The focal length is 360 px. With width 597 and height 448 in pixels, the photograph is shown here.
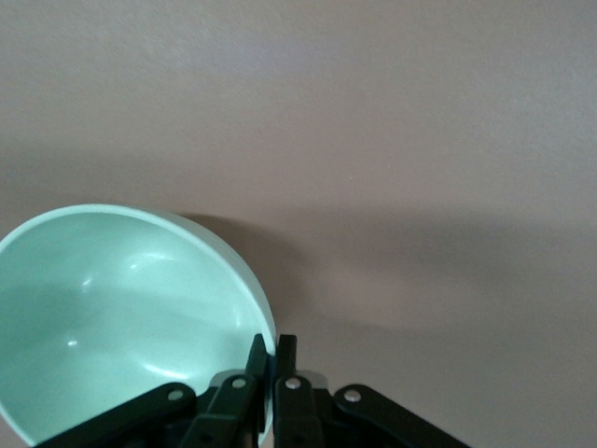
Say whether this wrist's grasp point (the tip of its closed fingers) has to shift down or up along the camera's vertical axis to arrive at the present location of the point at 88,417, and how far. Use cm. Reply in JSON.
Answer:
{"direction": "down", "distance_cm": 3.5}

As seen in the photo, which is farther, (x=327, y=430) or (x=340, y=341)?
(x=340, y=341)

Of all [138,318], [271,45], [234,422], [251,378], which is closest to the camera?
[234,422]

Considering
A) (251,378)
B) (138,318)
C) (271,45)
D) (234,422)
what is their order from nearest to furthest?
(234,422) → (251,378) → (271,45) → (138,318)

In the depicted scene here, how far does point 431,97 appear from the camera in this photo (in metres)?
0.17

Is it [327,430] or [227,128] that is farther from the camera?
[227,128]

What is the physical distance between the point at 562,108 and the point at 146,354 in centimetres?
24.6

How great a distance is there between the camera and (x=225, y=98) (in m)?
0.18

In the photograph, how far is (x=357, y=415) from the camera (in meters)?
0.10

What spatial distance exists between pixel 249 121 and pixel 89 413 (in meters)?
0.17

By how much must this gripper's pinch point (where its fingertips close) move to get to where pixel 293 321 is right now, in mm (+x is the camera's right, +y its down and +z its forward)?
(7, -6, 40)

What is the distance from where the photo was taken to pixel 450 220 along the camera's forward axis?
0.19m

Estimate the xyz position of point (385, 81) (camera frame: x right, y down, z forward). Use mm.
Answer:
(41, -69, 173)

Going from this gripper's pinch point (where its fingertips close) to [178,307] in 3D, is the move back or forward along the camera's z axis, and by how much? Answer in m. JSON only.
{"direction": "forward", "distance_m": 0.028}

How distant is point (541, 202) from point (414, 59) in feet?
0.32

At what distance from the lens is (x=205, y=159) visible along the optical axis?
0.605ft

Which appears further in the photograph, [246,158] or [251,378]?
[246,158]

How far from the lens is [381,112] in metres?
0.18

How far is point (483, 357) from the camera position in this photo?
20.5 cm

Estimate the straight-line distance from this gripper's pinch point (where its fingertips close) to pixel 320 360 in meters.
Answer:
0.05

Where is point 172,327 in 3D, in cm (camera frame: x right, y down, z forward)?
(-6.9, 5.5, 19.4)

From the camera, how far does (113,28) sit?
0.17 meters

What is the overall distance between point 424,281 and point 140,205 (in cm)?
15.8

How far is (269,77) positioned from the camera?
0.17 metres

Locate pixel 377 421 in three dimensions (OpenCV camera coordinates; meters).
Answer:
(0.021, 0.053, 0.097)

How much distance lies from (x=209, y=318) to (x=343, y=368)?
0.271 ft

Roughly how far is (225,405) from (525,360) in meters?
0.18
